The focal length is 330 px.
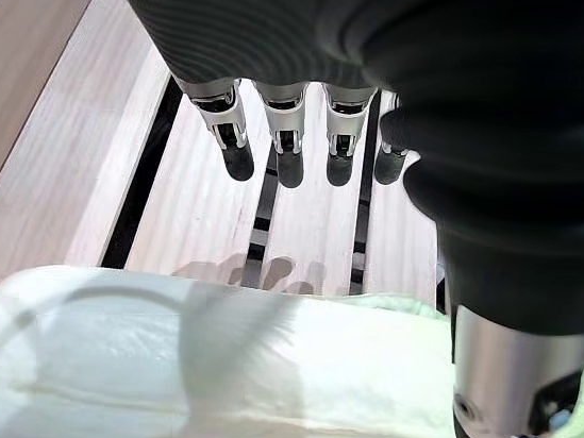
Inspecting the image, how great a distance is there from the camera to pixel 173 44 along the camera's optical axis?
0.088 m

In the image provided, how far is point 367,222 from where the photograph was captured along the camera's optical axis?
27.9 cm

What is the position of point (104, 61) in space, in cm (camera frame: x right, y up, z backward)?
(-12.4, 10.4, -24.3)

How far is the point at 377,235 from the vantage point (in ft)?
0.913

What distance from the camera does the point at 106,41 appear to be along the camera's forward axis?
24.7 cm

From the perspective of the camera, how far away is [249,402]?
132 mm

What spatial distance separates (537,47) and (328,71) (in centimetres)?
5.0

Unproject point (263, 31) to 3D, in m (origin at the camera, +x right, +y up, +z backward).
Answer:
(-0.006, 0.039, -0.075)

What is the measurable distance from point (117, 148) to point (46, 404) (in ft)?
0.510

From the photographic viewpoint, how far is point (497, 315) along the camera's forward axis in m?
0.066

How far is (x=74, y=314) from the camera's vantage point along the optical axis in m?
0.140

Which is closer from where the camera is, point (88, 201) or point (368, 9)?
point (368, 9)

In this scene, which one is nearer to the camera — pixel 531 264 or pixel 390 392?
pixel 531 264

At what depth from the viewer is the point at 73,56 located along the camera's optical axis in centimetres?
23.2

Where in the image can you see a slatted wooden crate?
(64, 177)

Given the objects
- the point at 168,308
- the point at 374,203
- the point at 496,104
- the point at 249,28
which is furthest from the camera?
the point at 374,203

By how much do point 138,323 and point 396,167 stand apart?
0.139 meters

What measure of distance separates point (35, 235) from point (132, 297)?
79 mm
